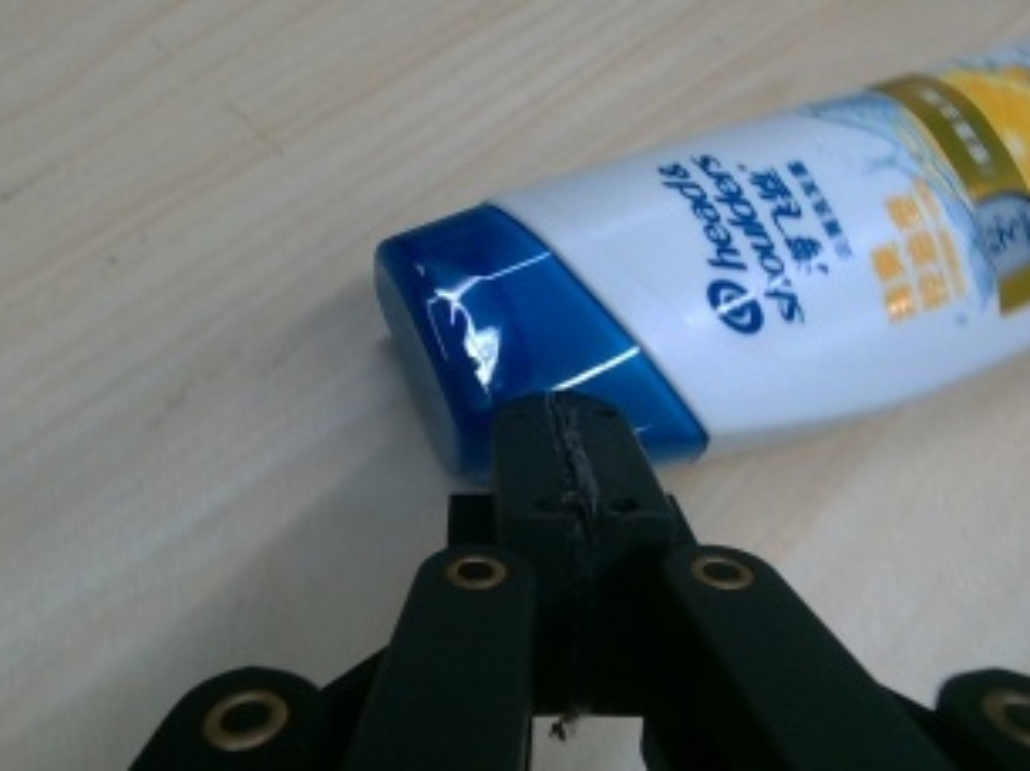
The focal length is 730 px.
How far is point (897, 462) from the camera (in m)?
0.146
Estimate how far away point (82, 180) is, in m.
0.150
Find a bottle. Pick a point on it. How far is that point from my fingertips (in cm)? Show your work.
Where the fingertips would meet: at (550, 452), depth: about 11.4 cm
Bottle: at (752, 281), depth: about 12.3 cm
Ahead = object depth - fingertip depth = 12.3 - 11.4 = 0.9 cm
Right of the fingertips: about 3.5 cm
Down from the fingertips: about -2.8 cm
Distance = sqrt(ahead^2 + right^2 + down^2) = sqrt(0.9^2 + 3.5^2 + (-2.8)^2) = 4.6 cm
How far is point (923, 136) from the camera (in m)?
0.132
